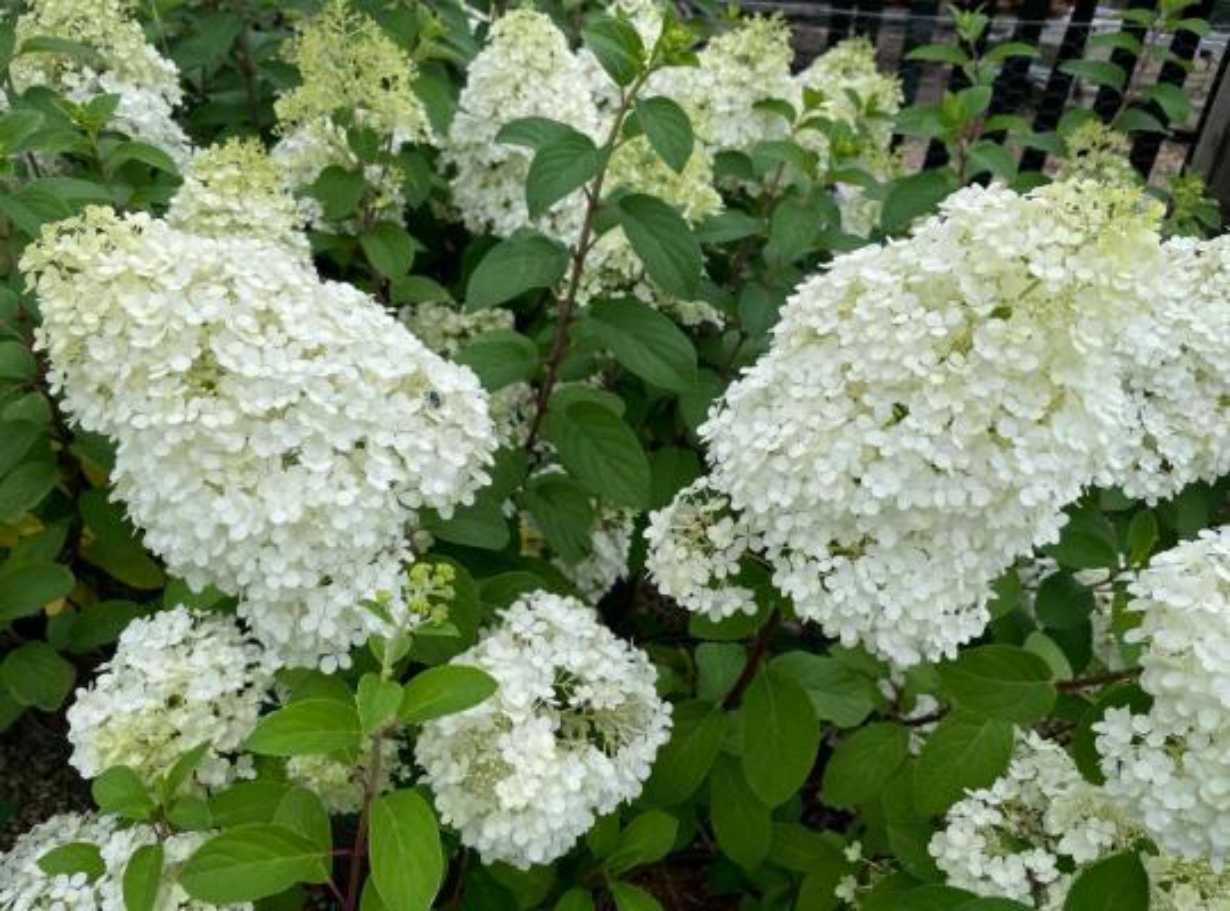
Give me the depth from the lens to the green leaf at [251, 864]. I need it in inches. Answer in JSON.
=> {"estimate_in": 32.4}
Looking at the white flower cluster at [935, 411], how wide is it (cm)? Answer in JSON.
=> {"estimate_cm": 17.2}
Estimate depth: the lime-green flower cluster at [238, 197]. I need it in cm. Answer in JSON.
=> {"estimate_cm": 106.4}
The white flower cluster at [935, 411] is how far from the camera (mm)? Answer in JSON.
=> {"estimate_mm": 830}
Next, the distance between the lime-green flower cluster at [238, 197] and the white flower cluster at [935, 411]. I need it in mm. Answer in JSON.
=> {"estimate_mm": 478}
